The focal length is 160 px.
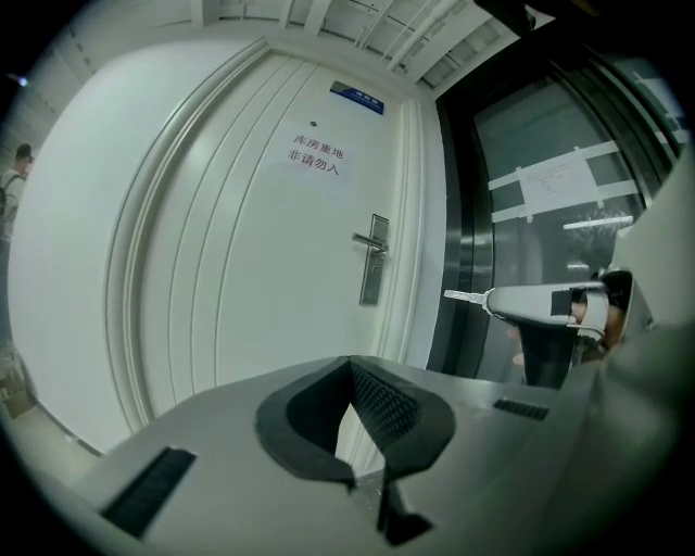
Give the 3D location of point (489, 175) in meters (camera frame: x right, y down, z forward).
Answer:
(0.704, -0.513, 0.595)

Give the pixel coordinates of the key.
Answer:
(466, 295)

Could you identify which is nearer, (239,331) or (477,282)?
(239,331)

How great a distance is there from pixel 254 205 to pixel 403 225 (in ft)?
1.701

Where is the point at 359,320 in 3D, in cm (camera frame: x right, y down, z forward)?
(3.8, 15.2, 55.9)

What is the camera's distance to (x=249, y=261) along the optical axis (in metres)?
0.436

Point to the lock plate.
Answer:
[374, 261]

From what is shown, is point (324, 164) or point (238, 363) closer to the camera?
point (238, 363)

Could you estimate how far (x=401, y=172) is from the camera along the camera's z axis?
60.9 centimetres

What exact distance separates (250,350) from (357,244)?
0.485 m

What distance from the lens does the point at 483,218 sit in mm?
618

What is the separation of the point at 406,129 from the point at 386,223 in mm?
551

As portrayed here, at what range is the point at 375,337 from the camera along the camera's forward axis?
1.894 ft

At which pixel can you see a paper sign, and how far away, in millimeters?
(316, 156), 501 millimeters

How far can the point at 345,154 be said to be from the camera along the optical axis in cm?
54.1

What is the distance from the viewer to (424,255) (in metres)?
0.625

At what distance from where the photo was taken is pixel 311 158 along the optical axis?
49.5cm

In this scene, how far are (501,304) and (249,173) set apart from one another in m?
0.661

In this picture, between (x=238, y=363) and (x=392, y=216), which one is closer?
(x=238, y=363)

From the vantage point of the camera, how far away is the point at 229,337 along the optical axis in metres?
0.406
